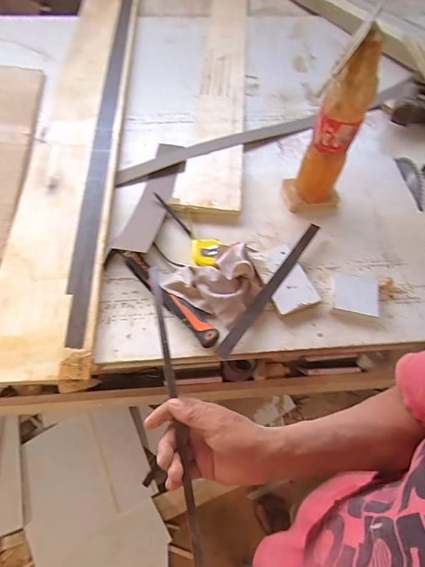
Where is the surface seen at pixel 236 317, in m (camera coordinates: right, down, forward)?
(0.041, 0.058, 0.616)

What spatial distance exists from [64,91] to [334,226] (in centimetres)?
74.2

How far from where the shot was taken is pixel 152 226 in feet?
2.363

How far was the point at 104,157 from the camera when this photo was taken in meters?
0.785

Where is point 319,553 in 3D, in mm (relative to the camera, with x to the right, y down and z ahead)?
(104, 264, 351)

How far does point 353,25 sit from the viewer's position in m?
1.141

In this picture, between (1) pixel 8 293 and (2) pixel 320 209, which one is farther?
(2) pixel 320 209

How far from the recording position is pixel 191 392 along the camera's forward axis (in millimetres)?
774

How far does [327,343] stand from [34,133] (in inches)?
31.36

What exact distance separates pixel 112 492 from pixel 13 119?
1.065 m

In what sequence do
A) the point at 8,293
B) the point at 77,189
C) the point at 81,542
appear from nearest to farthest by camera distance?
the point at 8,293 < the point at 77,189 < the point at 81,542

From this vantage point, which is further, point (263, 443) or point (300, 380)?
point (300, 380)

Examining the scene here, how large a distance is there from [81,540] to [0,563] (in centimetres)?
25.5

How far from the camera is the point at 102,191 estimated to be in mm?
729

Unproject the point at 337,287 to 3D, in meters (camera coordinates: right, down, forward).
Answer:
(0.226, 0.007, 0.648)

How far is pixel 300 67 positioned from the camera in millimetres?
1108

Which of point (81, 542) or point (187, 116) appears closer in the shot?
point (187, 116)

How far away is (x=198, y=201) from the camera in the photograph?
738 millimetres

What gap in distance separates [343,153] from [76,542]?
122.4 cm

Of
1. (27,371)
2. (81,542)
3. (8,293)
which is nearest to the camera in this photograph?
(27,371)

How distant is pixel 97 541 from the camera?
1.038 metres

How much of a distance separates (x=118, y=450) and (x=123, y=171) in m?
0.844

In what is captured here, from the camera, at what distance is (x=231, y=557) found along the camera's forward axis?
107.2 cm
